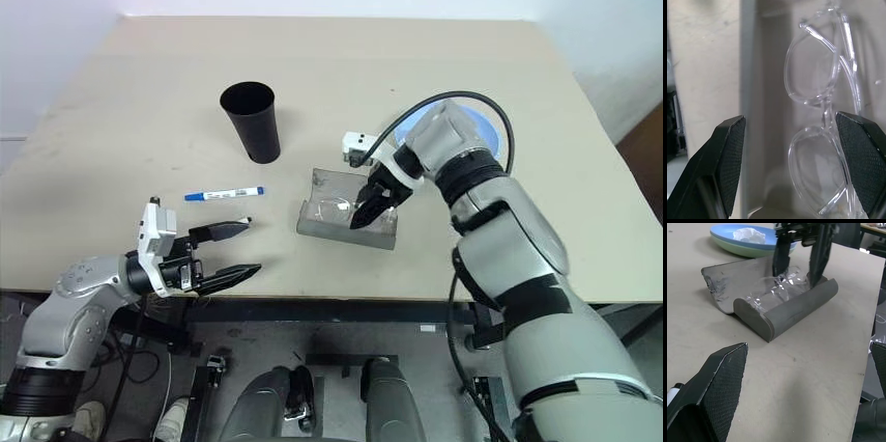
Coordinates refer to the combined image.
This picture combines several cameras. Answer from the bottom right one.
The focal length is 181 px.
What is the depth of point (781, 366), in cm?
16.2
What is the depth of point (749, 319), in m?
0.186
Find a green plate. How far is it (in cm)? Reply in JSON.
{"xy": [738, 251], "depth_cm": 33.3}
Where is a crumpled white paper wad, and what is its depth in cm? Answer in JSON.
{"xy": [750, 235], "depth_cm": 33.9}
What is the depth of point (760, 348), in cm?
17.5
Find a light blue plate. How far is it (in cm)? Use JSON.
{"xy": [725, 230], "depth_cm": 38.8}
